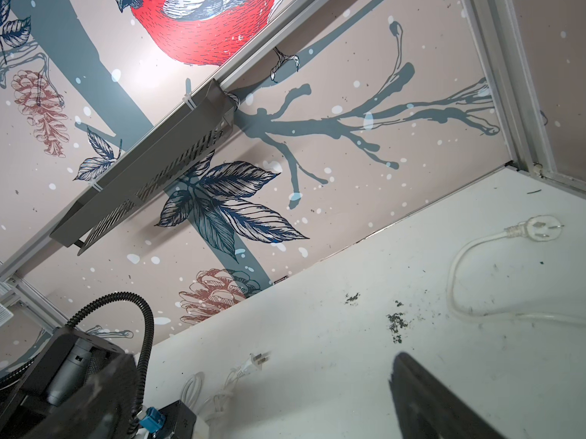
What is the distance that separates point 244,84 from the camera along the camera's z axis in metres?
0.492

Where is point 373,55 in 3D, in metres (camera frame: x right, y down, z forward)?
(0.139, -0.274, 0.474)

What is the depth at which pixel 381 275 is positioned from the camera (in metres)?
0.473

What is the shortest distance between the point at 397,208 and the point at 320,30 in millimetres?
364

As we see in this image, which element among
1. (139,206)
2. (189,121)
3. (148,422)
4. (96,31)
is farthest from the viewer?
(96,31)

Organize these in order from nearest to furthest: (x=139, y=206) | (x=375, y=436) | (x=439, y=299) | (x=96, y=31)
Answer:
(x=375, y=436) < (x=439, y=299) < (x=139, y=206) < (x=96, y=31)

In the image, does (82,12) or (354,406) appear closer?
(354,406)

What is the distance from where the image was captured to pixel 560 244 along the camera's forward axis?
1.179 feet

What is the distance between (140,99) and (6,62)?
0.930ft

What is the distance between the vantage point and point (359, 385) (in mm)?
348

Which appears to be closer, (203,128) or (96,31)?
(203,128)

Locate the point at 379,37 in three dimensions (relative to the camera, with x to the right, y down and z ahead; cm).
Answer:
(14.7, -29.5, 46.3)

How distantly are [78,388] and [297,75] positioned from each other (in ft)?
1.731

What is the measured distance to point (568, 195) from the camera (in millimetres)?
404

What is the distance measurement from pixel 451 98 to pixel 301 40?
0.953ft

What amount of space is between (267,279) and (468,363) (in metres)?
0.446

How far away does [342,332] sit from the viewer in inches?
16.73

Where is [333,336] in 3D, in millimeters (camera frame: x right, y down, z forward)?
(63, 178, 426)

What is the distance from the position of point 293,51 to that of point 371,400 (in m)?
0.523

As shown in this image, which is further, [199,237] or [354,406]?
[199,237]

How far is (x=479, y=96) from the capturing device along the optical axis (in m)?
0.501

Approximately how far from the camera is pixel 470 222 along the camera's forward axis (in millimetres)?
459

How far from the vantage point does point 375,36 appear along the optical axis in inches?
18.18
